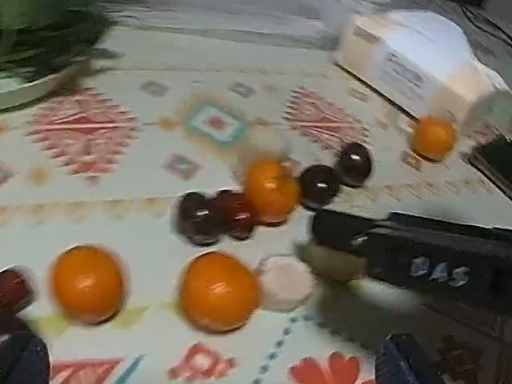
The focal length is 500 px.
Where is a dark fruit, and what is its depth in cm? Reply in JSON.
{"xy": [201, 226], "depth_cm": 25.3}
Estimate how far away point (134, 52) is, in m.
0.401
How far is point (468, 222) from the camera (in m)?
0.332
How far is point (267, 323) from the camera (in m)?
0.238
